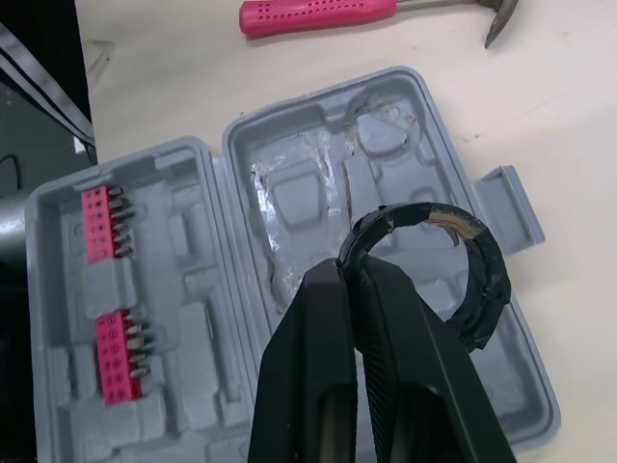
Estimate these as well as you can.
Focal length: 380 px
Q1. Give me the range from the camera to the open grey plastic tool case at x=184, y=357.
A1. 20.2 cm from the camera.

Q2. How far does the camera sit from the spot at pixel x=101, y=208?
A2. Close to 22.5 cm.

Q3. how far is it the spot at pixel x=165, y=417 to the spot at pixel x=521, y=37
A3. 31.2 cm or so.

Q4. Is the spot at pixel x=165, y=417 or is the spot at pixel x=168, y=86 the farther one from the camera?
A4. It's the spot at pixel x=168, y=86.

